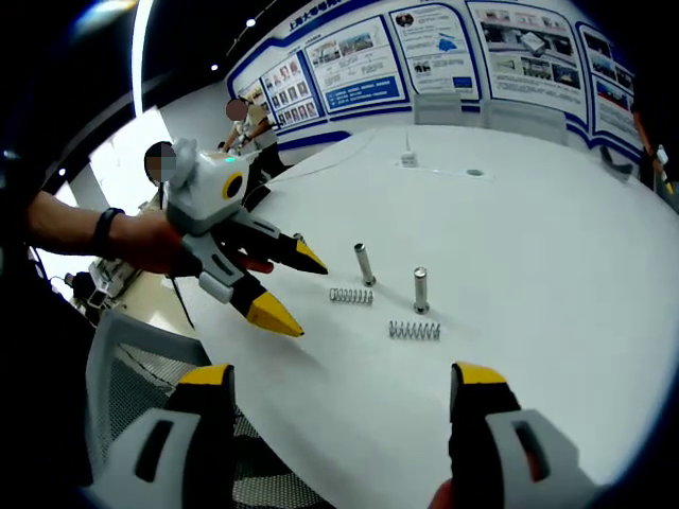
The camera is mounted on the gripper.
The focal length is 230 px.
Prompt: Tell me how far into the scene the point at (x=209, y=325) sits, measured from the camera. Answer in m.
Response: 0.30 m or so.

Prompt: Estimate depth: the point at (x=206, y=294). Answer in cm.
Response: I'd say 37 cm.

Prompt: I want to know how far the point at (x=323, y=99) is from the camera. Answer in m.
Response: Close to 2.30 m.

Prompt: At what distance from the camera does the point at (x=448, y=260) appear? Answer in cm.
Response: Looks like 27 cm.

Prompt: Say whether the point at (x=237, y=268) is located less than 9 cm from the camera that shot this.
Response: No.

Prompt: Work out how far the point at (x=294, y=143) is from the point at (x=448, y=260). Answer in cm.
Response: ~368 cm

